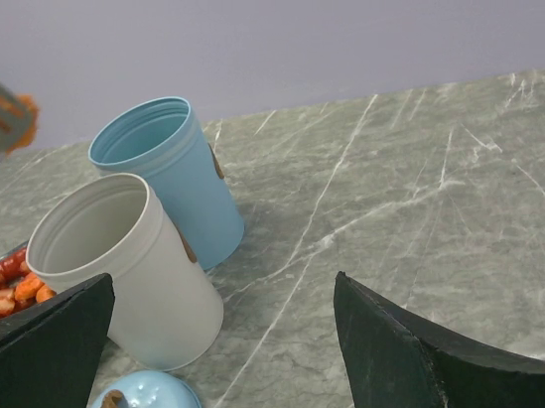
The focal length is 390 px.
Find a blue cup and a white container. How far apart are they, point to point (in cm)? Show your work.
Blue cup: at (182, 174), depth ≈ 35.5 cm
White container: at (111, 227), depth ≈ 35.5 cm
Gap in the image plane ≈ 8.1 cm
Depth gap = 35.5 - 35.5 = 0.0 cm
Total distance = √(gap in the image plane² + depth gap²) = √(8.1² + 0.0²) = 8.1 cm
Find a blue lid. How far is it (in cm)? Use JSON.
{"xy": [162, 407], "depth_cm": 31.0}
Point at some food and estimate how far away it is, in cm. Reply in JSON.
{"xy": [1, 293], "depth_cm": 46.9}
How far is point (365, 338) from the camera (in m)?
0.111
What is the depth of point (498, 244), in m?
0.337
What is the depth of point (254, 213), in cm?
46.6
